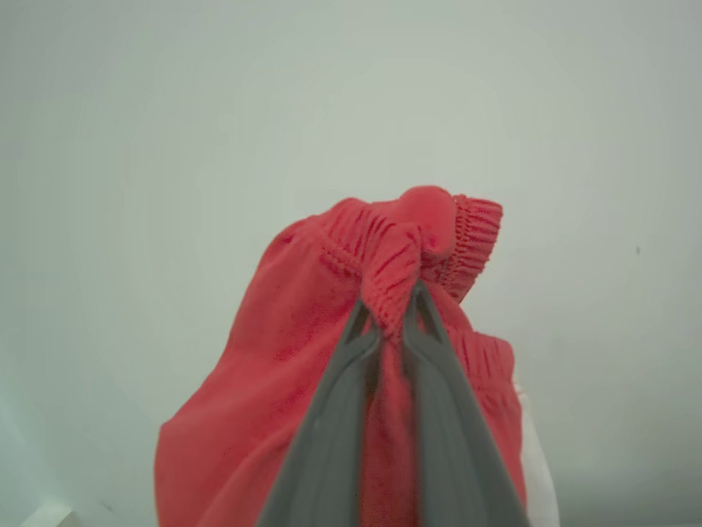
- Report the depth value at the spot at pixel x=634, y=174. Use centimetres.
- Roughly 33.4 cm from the viewpoint.
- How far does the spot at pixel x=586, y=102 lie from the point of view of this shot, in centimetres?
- The spot at pixel x=586, y=102 sits about 33.4 cm away.
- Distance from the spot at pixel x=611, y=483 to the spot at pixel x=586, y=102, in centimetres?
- About 47.2 cm, straight-line.
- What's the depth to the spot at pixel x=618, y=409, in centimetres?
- About 38.3 cm from the camera.
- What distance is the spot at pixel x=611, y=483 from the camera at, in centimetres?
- Looks like 40.3 cm.
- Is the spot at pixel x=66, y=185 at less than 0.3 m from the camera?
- Nope
